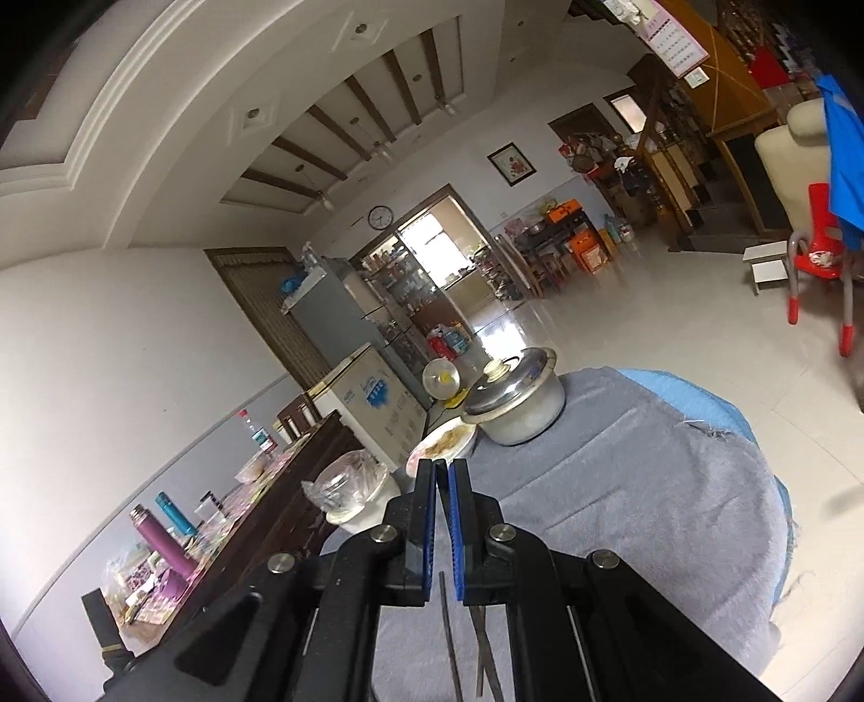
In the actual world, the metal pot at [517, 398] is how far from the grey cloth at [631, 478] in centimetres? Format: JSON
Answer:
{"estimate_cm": 24.2}
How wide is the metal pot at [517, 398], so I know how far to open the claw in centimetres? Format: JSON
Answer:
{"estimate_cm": 19.9}
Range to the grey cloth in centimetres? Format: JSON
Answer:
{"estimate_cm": 35.9}
